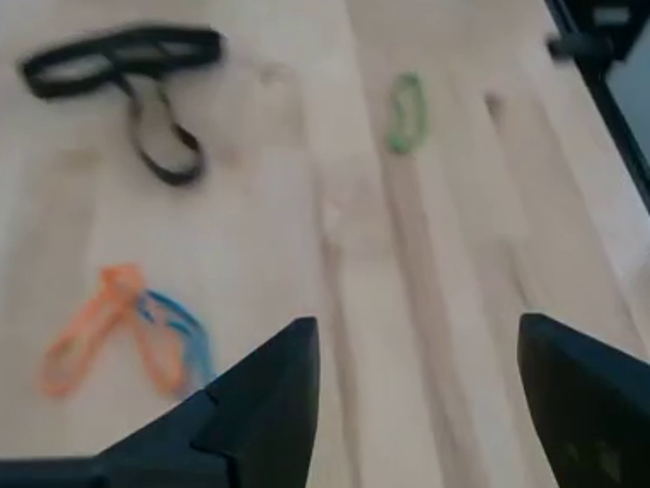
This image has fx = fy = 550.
From this vantage point, how far off is the spot at (79, 263)? -> Approximately 34.0 cm.
Pick the nearer of the spot at (46, 408) and the spot at (57, 210). -> The nearer one is the spot at (46, 408).
Camera-wise, the spot at (406, 331) or the spot at (335, 36), which is closer? -> The spot at (406, 331), it seems.
